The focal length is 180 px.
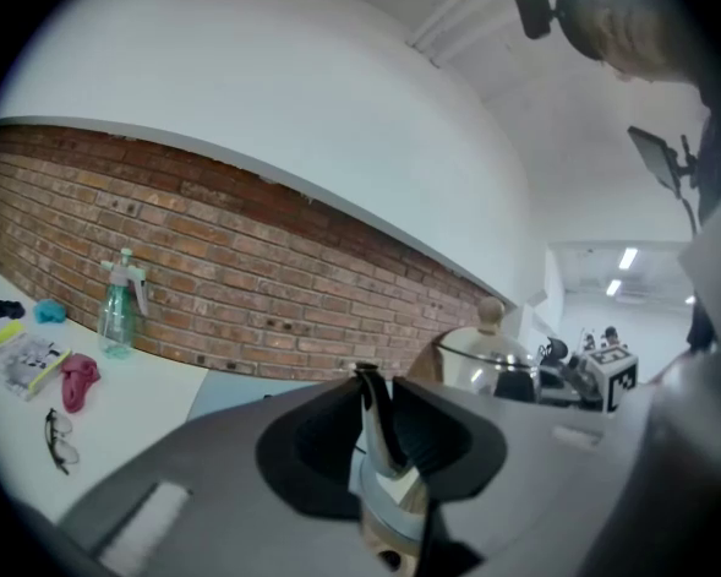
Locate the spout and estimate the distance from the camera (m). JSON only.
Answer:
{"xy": [373, 401], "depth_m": 0.096}

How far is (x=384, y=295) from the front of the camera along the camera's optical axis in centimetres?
79.4

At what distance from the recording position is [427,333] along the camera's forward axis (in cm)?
95.0

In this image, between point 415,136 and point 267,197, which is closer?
point 267,197

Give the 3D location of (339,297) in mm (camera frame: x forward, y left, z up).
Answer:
(695, 79, -32)

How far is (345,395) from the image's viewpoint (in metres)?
0.082

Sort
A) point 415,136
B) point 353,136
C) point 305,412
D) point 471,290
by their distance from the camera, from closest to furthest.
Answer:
point 305,412
point 353,136
point 415,136
point 471,290

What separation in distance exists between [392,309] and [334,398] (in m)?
0.761

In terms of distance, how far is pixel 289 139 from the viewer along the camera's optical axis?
435 millimetres

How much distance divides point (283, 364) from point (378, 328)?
41.1cm

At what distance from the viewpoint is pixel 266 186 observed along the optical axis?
0.540 m

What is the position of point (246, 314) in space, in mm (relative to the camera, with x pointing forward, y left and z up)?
(546, 367, -80)

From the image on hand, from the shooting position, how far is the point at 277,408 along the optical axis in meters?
0.063

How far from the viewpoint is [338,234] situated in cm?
67.6

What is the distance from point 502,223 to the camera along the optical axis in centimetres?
109.7

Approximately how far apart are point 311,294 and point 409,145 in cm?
71.3

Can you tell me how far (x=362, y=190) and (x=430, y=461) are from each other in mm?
635

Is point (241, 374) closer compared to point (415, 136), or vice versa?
point (241, 374)
